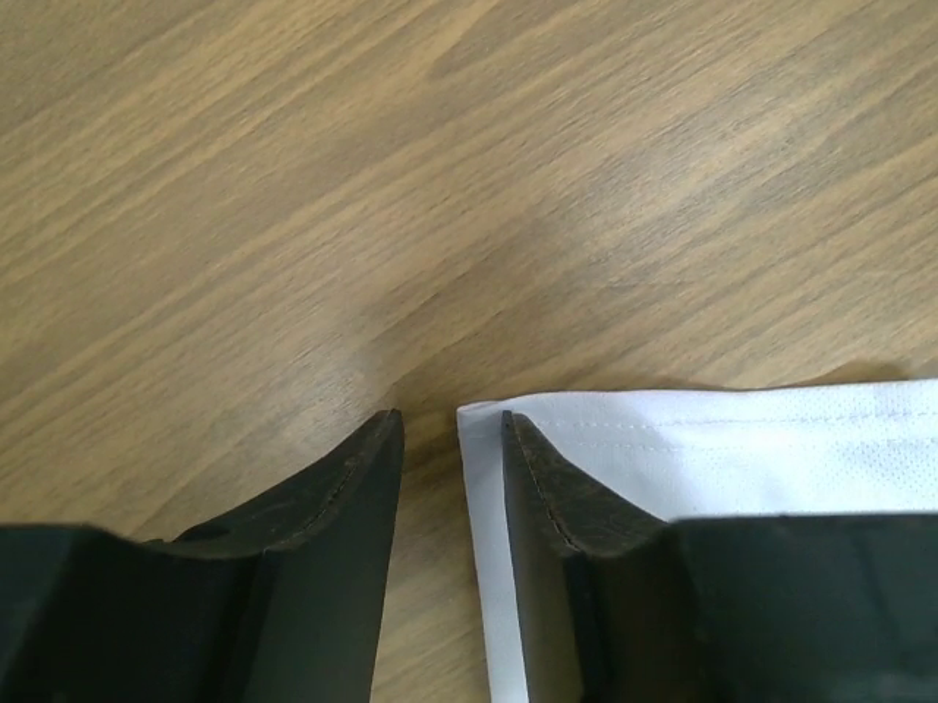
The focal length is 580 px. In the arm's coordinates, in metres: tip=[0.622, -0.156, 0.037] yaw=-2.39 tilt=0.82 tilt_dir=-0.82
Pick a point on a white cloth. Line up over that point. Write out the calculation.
White cloth: at (831, 447)
Spot straight below the gripper: (451, 417)
Offset right in the image ≈ 0.107 m
Offset up in the image ≈ -0.010 m
Image right, in the arm's axes = (cos(yaw), sin(yaw)) = (cos(-2.39), sin(-2.39)) = (-0.731, -0.683)
Image up, in the arm's axes = (-sin(yaw), cos(yaw)) = (0.683, -0.731)
Move = offset right × image right + offset up × image up = 0.107 × (-0.731, -0.683) + (-0.010) × (0.683, -0.731) = (-0.085, -0.066) m
Target = tip + move = (0.622, -0.156) + (-0.085, -0.066) = (0.537, -0.222) m
Length of the move = √((-0.085)² + (-0.066)²) = 0.108 m
Lined up to begin with (within 0.02 m)? 0.108 ≥ 0.02, so no
